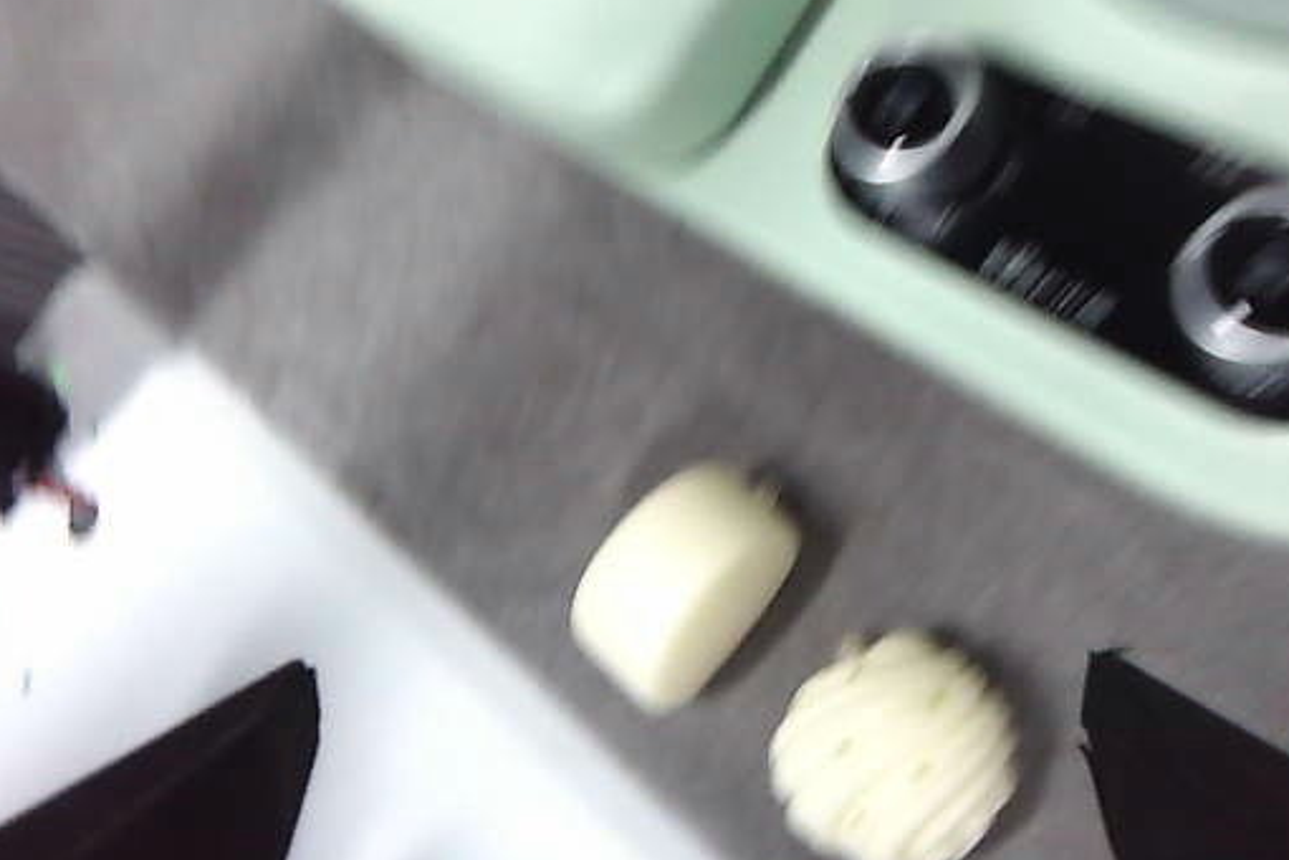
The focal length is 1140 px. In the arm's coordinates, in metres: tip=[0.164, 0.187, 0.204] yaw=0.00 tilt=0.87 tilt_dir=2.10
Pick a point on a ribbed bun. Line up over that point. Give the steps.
Ribbed bun: at (893, 755)
Spot straight below the gripper: (1089, 775)
Gap right in the picture ≈ -0.037 m
Gap up in the picture ≈ 0.004 m
Picture right, in the arm's axes = (cos(yaw), sin(yaw)) = (cos(0.00), sin(0.00)) = (1.000, 0.000)
Picture up, in the arm's axes = (-sin(yaw), cos(yaw)) = (0.000, 1.000)
Move = gap right × picture right + gap up × picture up = -0.037 × (1.000, 0.000) + 0.004 × (0.000, 1.000) = (-0.037, 0.004) m
Goal = tip + move = (0.164, 0.187) + (-0.037, 0.004) = (0.127, 0.191) m
Distance to move = √((-0.037)² + 0.004²) = 0.037 m
Lined up to begin with (within 0.02 m)? 0.037 ≥ 0.02, so no
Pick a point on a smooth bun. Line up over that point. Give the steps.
Smooth bun: at (681, 580)
Spot straight below the gripper: (1089, 775)
Gap right in the picture ≈ -0.087 m
Gap up in the picture ≈ 0.047 m
Picture right, in the arm's axes = (cos(yaw), sin(yaw)) = (cos(0.00), sin(0.00)) = (1.000, 0.000)
Picture up, in the arm's axes = (-sin(yaw), cos(yaw)) = (0.000, 1.000)
Move = gap right × picture right + gap up × picture up = -0.087 × (1.000, 0.000) + 0.047 × (0.000, 1.000) = (-0.087, 0.047) m
Goal = tip + move = (0.164, 0.187) + (-0.087, 0.047) = (0.077, 0.234) m
Distance to move = √((-0.087)² + 0.047²) = 0.099 m
Lined up to begin with (within 0.02 m)? 0.099 ≥ 0.02, so no
